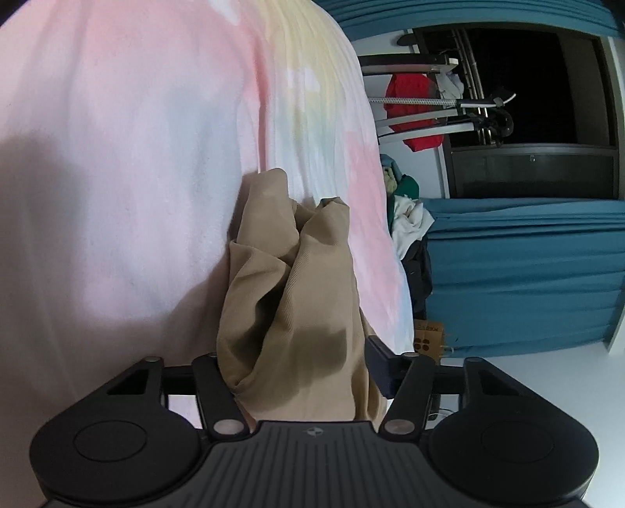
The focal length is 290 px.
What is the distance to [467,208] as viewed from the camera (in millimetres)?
1573

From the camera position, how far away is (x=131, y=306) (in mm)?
107

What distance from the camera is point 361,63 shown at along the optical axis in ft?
2.483

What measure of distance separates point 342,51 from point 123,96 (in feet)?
1.398

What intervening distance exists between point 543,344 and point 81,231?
272.4 centimetres

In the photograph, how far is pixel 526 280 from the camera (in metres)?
1.669

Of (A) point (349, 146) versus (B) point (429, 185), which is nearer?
(A) point (349, 146)

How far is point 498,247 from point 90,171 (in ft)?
6.563

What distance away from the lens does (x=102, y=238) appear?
3.76 inches

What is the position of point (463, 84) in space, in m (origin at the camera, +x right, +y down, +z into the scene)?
(1.134, -1.442, 1.694)

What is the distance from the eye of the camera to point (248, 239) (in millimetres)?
154

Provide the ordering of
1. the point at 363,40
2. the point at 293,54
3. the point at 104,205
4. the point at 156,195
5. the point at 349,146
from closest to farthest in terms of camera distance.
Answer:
the point at 104,205, the point at 156,195, the point at 293,54, the point at 349,146, the point at 363,40

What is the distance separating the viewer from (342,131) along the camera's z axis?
15.13 inches

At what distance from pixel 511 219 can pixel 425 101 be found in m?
0.992

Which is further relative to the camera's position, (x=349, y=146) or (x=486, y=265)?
(x=486, y=265)

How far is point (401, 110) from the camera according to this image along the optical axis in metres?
1.119

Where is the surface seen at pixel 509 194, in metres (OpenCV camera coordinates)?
(1.305, -0.519, 1.610)

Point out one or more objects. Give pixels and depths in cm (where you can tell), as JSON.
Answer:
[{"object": "bunched tan ribbed-fabric garment", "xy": [297, 305]}, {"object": "red cloth", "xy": [408, 86], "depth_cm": 105.5}]
